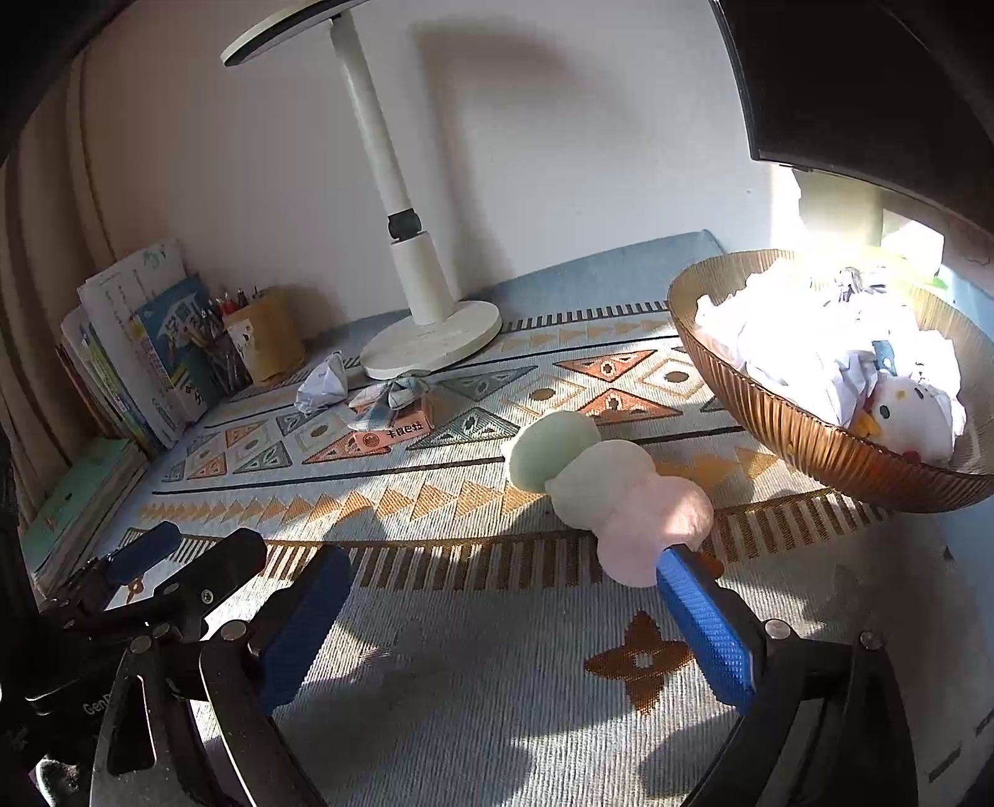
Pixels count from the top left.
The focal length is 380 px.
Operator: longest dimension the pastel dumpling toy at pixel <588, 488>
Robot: Around 5.0 centimetres
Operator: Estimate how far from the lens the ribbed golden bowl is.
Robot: Around 12.0 centimetres
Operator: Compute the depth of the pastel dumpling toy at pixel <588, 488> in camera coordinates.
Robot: Around 16.5 centimetres
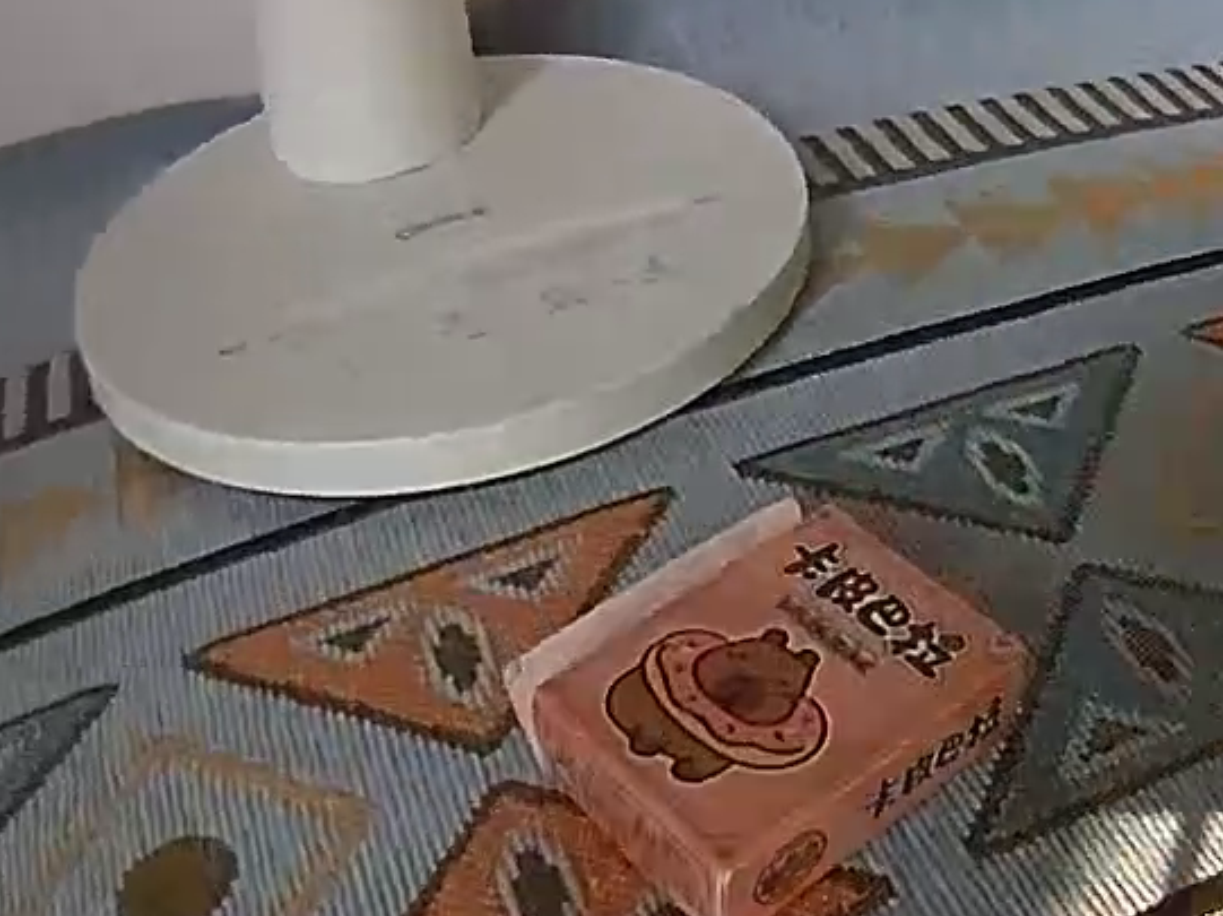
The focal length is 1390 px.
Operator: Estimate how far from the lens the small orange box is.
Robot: Around 18.0 centimetres
